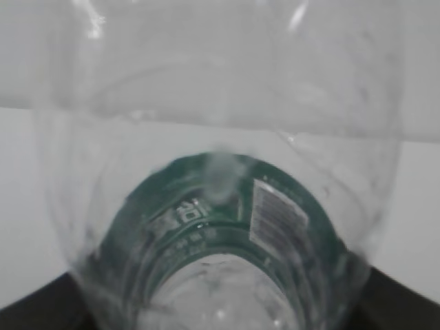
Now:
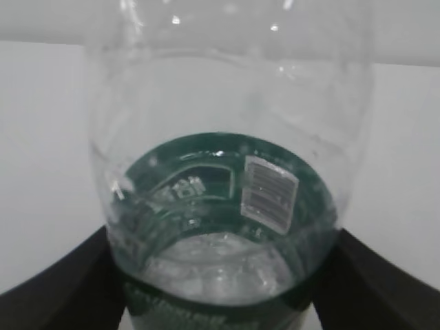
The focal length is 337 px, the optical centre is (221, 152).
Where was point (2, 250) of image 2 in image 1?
out of view
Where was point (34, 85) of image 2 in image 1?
[31, 157]
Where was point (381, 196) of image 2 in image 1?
hidden
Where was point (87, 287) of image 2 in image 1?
on the gripper
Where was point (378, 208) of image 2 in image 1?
hidden
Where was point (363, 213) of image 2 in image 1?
hidden
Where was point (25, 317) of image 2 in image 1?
on the gripper
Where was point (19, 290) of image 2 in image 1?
on the gripper
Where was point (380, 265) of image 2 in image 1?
on the gripper
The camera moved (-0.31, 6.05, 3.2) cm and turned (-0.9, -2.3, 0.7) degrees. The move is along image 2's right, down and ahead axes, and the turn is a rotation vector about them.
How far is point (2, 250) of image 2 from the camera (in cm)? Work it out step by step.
In image 1: out of view, so can't triangulate
Depth ~ 16.8 cm
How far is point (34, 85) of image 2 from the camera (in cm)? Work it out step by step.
In image 1: (31, 157)
Lens distortion: small
With the camera's turn undone = (31, 157) rotated by (0.9, 2.3, -0.7) degrees = (49, 154)
Shift in y = 154 - 85 = 69 px
Pixels from centre = 154 - 152 = 2 px
Depth = (focal length * move down - pixels from centre * move ahead) / shift = (337 * 6.05 - 2 * 3.2) / 69 = (2038.85 - 6.4) / 69 = 2032.45 / 69 = 29.5 cm
